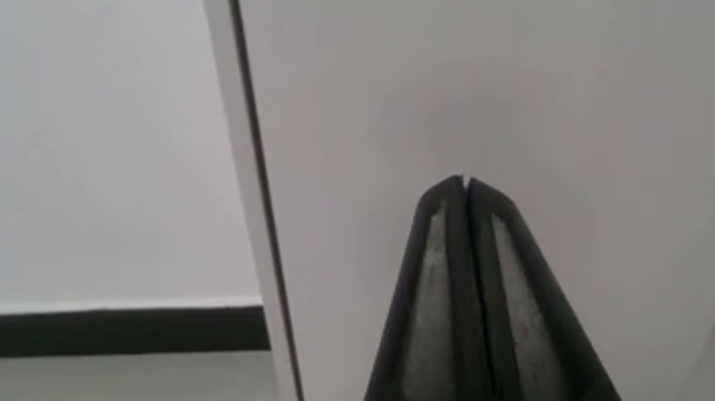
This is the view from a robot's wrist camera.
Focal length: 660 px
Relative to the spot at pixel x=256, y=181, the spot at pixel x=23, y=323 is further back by 48.5 cm.
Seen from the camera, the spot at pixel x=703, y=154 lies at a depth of 30.3 cm.
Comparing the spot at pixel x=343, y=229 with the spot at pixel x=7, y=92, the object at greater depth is the spot at pixel x=7, y=92.
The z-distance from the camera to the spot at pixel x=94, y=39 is 58.3 cm.
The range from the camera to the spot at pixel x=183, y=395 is 77.0 cm.
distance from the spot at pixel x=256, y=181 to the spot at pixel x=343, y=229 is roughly 5.0 cm
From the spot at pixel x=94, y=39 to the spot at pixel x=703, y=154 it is 48.5 cm.
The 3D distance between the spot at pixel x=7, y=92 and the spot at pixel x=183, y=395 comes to 36.8 cm.
